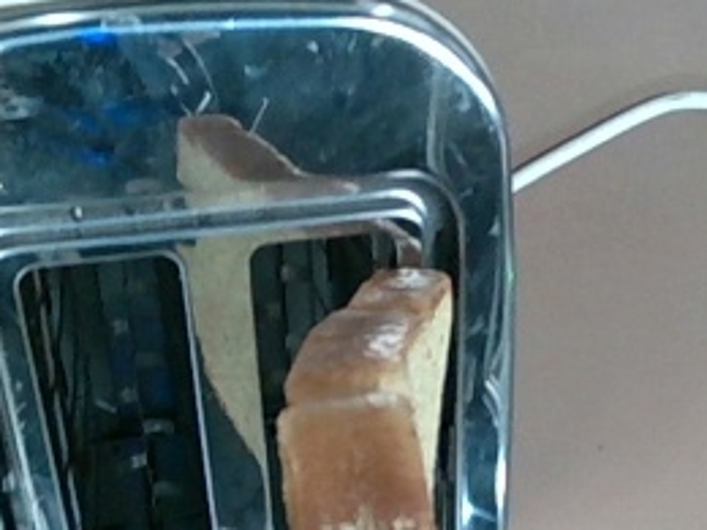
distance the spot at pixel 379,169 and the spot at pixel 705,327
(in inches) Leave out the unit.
12.4
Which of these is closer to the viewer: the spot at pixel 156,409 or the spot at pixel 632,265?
spot at pixel 156,409
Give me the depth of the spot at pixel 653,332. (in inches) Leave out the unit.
20.0
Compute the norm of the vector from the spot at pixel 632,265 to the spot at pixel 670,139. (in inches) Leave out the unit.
2.4
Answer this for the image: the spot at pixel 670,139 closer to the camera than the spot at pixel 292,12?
no
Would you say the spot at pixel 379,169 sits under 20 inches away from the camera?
yes
